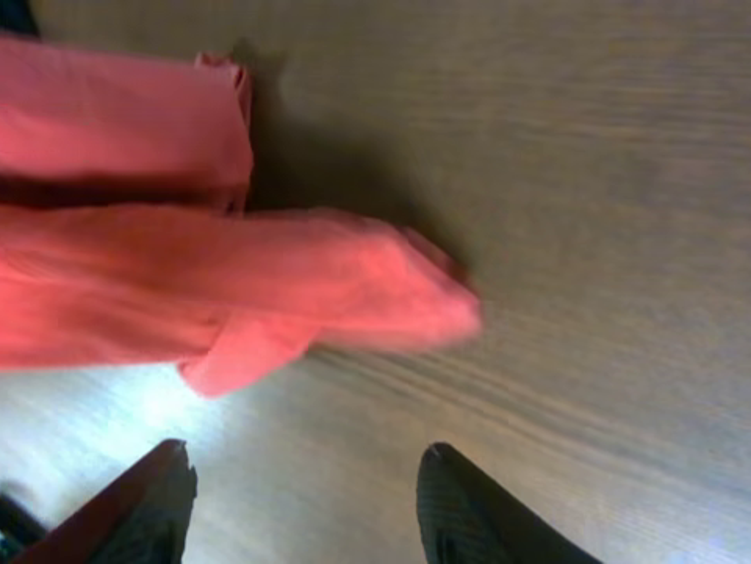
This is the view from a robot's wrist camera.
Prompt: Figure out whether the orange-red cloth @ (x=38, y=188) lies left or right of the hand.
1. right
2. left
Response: 2. left

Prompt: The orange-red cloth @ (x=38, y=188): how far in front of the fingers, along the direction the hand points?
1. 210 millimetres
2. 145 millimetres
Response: 1. 210 millimetres

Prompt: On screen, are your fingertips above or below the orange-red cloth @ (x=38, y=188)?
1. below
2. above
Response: 1. below

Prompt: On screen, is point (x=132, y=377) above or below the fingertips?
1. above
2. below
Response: 1. above

